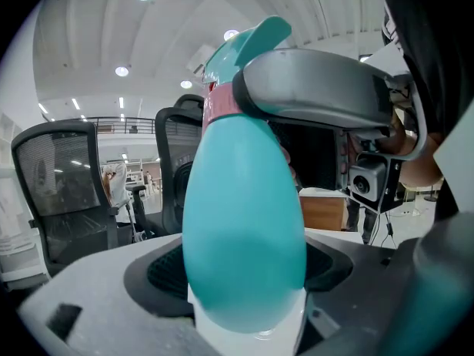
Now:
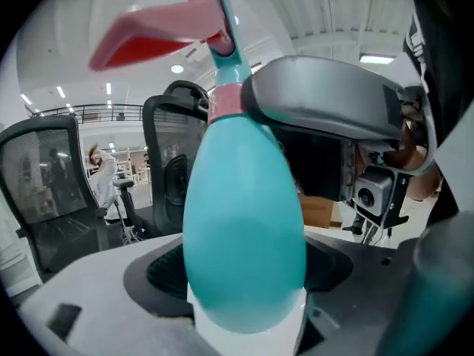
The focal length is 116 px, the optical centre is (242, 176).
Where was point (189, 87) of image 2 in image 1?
[197, 100]
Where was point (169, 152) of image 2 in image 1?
[180, 163]
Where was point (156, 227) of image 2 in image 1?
[166, 231]
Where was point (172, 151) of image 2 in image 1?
[183, 161]
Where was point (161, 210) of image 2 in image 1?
[171, 214]
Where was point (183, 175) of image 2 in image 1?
hidden
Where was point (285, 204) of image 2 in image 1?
moved
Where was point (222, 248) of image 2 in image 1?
moved
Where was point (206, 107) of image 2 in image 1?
hidden
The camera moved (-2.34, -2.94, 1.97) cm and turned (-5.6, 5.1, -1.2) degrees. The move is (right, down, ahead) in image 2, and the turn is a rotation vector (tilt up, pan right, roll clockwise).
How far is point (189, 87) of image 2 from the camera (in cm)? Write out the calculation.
In image 1: (197, 100)
Lens distortion: too large to triangulate
Depth by eye ≈ 46.0 cm
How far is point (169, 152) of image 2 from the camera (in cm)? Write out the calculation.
In image 1: (180, 163)
Lens distortion: too large to triangulate
Depth by eye ≈ 45.5 cm
